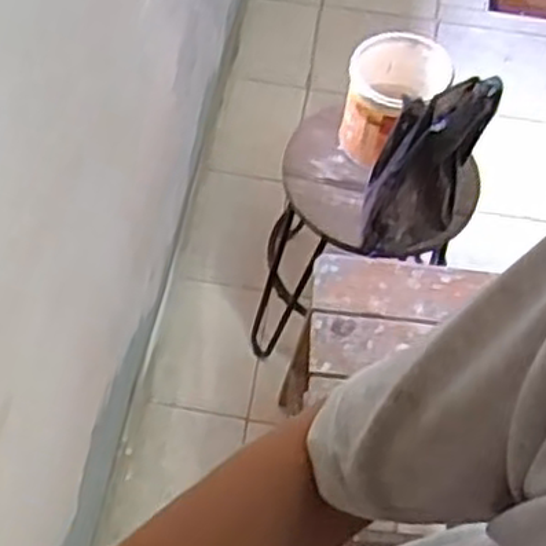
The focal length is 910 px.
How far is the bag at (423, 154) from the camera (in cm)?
133.1
